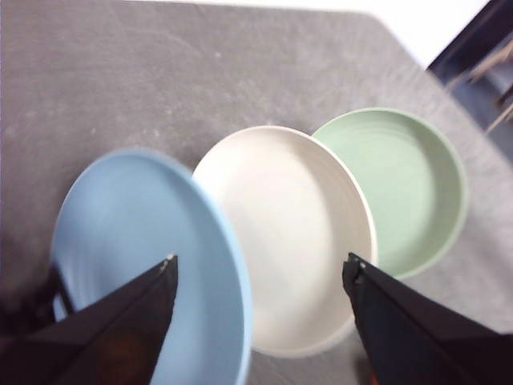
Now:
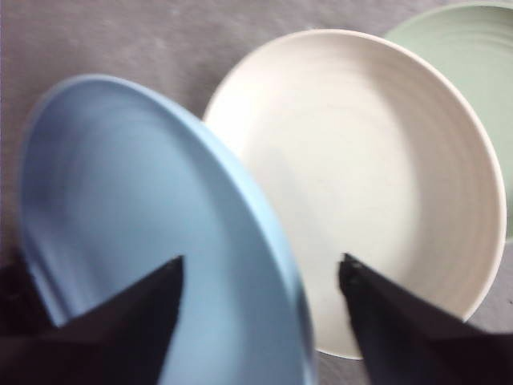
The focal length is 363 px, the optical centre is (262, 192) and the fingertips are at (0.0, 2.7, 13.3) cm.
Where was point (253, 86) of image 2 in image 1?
[223, 160]
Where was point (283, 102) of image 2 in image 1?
[244, 171]
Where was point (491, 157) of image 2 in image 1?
[367, 214]
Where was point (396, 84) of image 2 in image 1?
[314, 162]
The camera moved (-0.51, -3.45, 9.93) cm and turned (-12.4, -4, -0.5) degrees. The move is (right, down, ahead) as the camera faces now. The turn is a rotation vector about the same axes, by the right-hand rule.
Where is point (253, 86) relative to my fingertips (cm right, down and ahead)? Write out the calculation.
Same point in image 1: (223, 160)
Lens distortion: small
Corrected for the turn = (223, 160) rotated by (12.4, 4, 0.5) degrees = (248, 78)
Parallax in y = 78 - 86 = -8 px, too small to triangulate
Estimated depth ~ 23.6 cm
Right of the camera = (x - centre x) * depth / focal length = (253 - 262) * 23.6 / 363 = -0.6 cm
Down from the camera = (y - centre y) * depth / focal length = (86 - 192) * 23.6 / 363 = -6.9 cm
Offset = (right, down, depth) - fingertips = (-0.6, -6.9, 23.6) - (0.0, 2.7, 13.3) = (-0.6, -9.6, 10.3) cm
Between the fingers? no
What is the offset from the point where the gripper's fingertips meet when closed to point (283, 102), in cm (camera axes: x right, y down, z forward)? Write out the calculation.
Same point in image 1: (244, 171)
Lens distortion: small, but the point shifts too little to triangulate reliably
Estimated depth ~ 23.8 cm
Right of the camera = (x - centre x) * depth / focal length = (283 - 262) * 23.8 / 363 = 1.4 cm
Down from the camera = (y - centre y) * depth / focal length = (102 - 192) * 23.8 / 363 = -5.9 cm
Offset = (right, down, depth) - fingertips = (1.4, -5.9, 23.8) - (0.0, 2.7, 13.3) = (1.4, -8.6, 10.5) cm
Between the fingers? no
